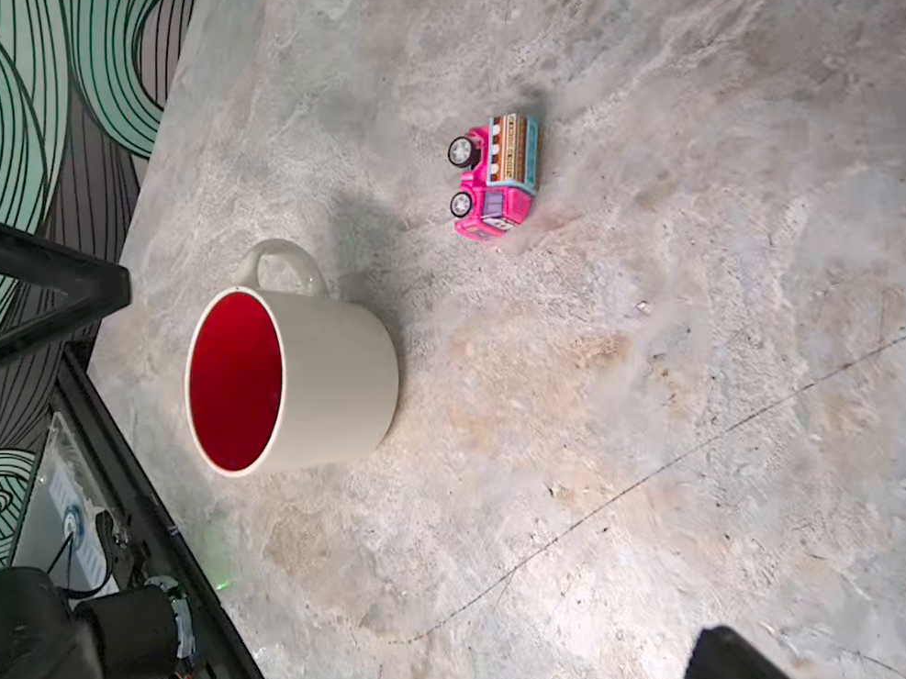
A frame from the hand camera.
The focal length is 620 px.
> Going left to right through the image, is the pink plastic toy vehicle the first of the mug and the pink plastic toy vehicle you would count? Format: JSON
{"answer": "no"}
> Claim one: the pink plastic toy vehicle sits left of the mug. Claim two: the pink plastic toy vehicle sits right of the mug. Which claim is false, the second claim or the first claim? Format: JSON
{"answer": "the first claim"}
